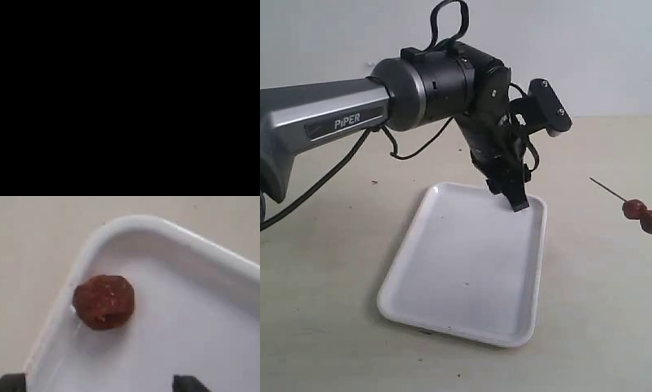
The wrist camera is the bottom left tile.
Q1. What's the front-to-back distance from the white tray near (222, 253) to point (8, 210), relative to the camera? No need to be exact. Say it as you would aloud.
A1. three centimetres

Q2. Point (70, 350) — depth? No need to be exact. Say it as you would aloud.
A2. twenty centimetres

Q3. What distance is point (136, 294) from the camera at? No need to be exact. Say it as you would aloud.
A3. nineteen centimetres

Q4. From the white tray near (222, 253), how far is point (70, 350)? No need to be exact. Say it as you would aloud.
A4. eight centimetres

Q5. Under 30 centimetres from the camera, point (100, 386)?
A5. yes

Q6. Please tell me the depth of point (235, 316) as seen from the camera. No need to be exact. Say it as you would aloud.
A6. eighteen centimetres

